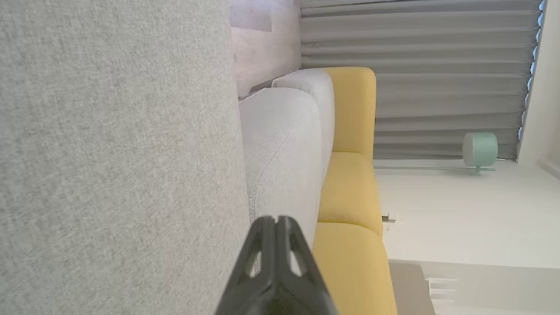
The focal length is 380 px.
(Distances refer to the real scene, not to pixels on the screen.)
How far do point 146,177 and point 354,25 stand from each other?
360.6 centimetres

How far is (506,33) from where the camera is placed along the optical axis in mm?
3339

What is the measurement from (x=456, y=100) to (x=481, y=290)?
2088 mm

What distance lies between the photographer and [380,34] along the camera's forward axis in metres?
3.499

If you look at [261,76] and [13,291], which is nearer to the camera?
[13,291]

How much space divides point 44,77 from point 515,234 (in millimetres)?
2638

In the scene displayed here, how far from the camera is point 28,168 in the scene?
12.2 cm

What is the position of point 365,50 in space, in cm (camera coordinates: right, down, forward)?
(77.6, -96.6, 355.6)

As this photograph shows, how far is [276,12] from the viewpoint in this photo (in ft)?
7.918

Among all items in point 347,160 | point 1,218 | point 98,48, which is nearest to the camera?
point 1,218

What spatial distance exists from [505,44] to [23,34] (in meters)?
3.935

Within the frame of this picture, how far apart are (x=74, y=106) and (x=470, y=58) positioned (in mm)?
3827

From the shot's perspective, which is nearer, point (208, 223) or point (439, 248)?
point (208, 223)

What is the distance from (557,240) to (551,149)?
1661 mm

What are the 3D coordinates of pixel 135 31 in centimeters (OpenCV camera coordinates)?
(-7.0, -6.0, 18.6)

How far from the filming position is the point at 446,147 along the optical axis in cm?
367.6

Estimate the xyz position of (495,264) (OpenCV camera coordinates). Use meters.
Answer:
(1.126, 0.560, 1.914)

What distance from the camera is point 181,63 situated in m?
0.236

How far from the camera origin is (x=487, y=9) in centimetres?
331.8

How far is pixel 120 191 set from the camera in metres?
0.169

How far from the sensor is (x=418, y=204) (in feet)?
8.922

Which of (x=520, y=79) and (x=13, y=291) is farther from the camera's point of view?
(x=520, y=79)

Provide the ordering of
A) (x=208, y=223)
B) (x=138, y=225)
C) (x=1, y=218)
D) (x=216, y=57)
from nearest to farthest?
(x=1, y=218) < (x=138, y=225) < (x=208, y=223) < (x=216, y=57)
